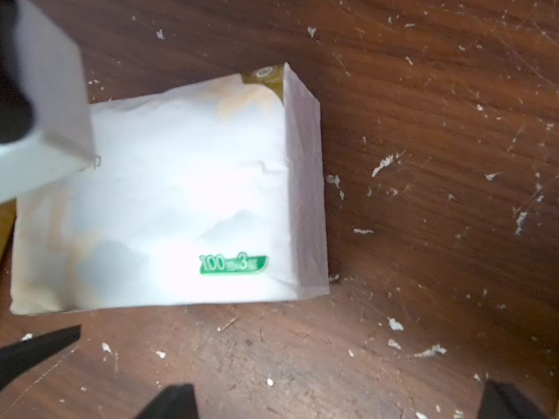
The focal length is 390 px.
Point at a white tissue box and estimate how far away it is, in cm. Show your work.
Position in the image: (191, 218)
Edges: (159, 94), (170, 305)
Apparent size = sqrt((170 - 159)^2 + (305 - 94)^2) = 211 px
Actual size: about 8.3 cm
Depth = focal length * actual size / apparent size = 390 * 8.3 / 211 = 15.3 cm
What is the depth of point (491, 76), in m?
0.191
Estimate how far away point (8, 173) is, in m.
0.083
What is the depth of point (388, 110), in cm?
20.2
